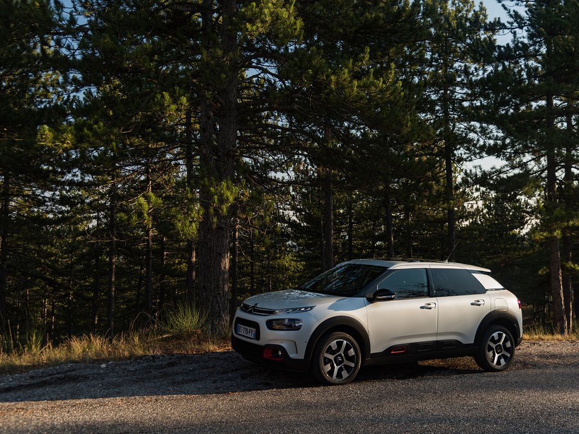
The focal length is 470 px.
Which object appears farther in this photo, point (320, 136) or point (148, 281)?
point (148, 281)

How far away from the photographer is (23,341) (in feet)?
56.7

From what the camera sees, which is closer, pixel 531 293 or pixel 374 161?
pixel 374 161

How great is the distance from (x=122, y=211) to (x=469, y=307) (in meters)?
6.40

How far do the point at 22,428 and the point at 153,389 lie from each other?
71.6 inches

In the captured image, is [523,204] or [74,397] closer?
[74,397]

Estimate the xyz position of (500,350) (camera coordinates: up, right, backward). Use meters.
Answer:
(-2.17, 3.43, -7.61)

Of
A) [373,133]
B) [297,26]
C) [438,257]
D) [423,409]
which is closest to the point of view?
[423,409]

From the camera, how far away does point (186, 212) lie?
29.9 ft

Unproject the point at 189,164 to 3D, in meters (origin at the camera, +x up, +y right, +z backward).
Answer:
(1.30, -2.49, -11.63)

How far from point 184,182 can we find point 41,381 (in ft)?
13.8

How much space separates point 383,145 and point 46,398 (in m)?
8.07

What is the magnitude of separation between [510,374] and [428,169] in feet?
15.4

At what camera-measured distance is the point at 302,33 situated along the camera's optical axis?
9322 mm

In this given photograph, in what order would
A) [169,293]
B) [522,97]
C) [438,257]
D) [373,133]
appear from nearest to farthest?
[373,133] → [522,97] → [438,257] → [169,293]

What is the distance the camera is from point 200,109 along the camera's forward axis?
1146 centimetres

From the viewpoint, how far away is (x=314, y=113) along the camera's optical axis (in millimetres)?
10785

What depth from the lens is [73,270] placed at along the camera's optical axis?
34653 millimetres

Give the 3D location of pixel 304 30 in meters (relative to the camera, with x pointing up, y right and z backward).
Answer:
(4.41, 0.36, -11.01)

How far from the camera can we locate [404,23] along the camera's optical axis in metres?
10.5

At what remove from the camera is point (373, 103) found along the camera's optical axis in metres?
9.61

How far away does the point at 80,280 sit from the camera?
1622 inches

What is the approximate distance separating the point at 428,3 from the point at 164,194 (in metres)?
7.51
